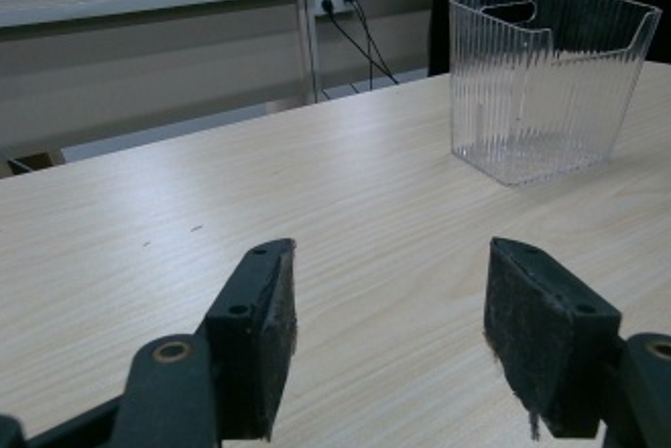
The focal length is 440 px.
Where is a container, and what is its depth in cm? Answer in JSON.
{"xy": [547, 51], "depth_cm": 26.3}
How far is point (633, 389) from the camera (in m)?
0.061
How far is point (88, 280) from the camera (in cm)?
25.5
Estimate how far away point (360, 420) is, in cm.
17.0
